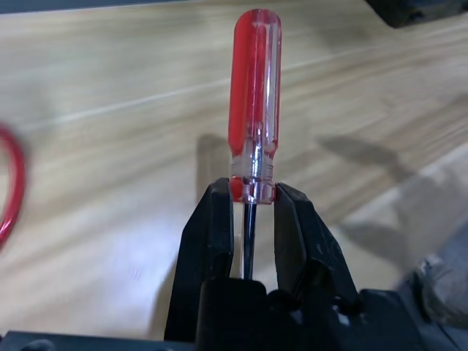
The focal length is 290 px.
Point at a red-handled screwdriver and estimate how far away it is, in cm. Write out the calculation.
Position in the image: (253, 102)
Opposite edges: (228, 143), (277, 145)
Size in the image = √((277 − 228)² + (145 − 143)²) = 49 px
Actual size ≈ 2.0 cm
Depth = focal length × actual size ÷ size in the image = 290 × 2.0 ÷ 49 = 11.8 cm
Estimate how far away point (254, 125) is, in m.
0.12
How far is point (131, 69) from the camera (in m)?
0.23
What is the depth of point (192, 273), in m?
0.08
